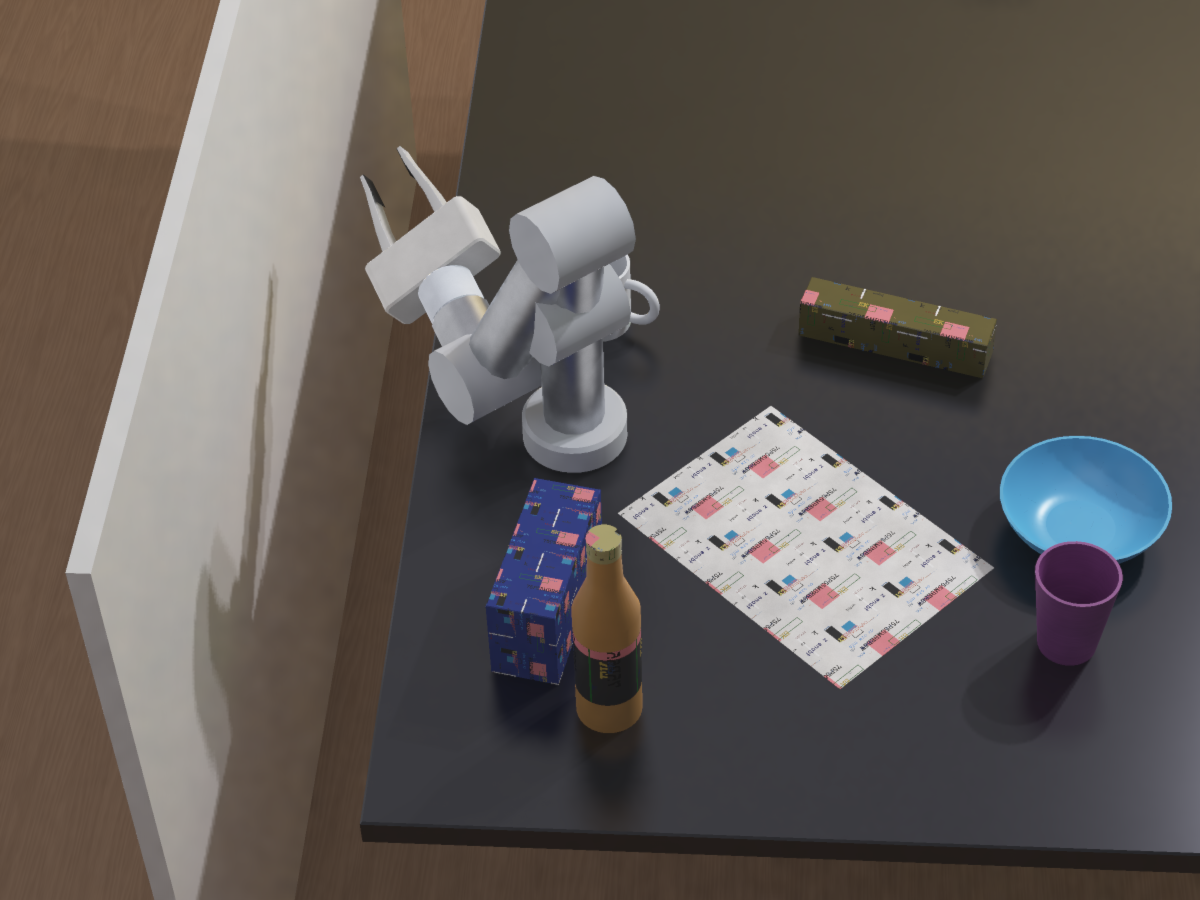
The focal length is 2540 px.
distance from the box seen at (541, 581) to the point at (709, 277) (cm): 53
distance from the point at (272, 111) to the bowl seen at (1086, 496) (cm): 93
distance from the point at (857, 553) to the point at (379, 644) (cm): 93
distance from the point at (836, 313) to the point at (799, 884) (cm): 72
the box seen at (541, 581) camera depth (cm): 228
